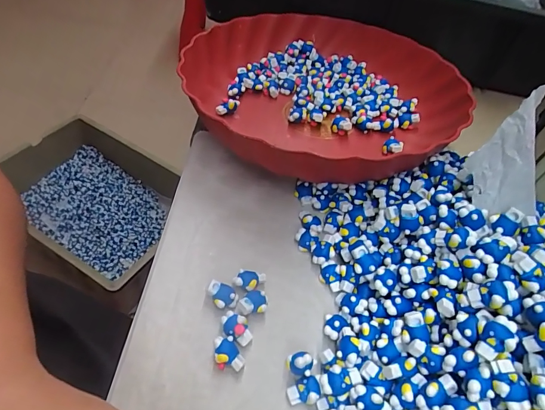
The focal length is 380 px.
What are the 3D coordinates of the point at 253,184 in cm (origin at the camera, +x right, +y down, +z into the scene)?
(-1.6, -1.7, 31.6)

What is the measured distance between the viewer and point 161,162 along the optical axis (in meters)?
1.08

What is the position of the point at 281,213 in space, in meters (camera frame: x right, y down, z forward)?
(0.007, 0.007, 0.301)

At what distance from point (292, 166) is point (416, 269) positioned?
102mm

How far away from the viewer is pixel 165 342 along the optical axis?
0.743 feet

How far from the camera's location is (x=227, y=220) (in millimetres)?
292

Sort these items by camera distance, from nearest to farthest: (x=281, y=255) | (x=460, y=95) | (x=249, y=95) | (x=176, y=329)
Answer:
1. (x=176, y=329)
2. (x=281, y=255)
3. (x=460, y=95)
4. (x=249, y=95)

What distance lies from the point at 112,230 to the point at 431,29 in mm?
955

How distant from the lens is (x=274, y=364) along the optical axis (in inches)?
8.93

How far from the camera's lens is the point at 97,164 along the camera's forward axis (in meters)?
1.19

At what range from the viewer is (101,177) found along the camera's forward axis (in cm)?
116.3

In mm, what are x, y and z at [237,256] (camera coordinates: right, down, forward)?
(-25, 37, 273)

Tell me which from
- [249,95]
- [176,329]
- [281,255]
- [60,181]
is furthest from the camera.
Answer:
[60,181]

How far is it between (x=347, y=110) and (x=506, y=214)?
0.17 meters

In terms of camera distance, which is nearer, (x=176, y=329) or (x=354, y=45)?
(x=176, y=329)

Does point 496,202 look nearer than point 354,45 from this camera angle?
Yes

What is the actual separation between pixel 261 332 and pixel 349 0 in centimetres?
36.8

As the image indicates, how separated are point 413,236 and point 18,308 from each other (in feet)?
0.78

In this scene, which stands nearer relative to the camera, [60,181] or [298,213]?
[298,213]

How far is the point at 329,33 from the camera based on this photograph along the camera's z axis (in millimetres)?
403

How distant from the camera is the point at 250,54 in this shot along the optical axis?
0.40 m

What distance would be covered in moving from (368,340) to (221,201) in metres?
0.15

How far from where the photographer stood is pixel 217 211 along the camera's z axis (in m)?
0.29
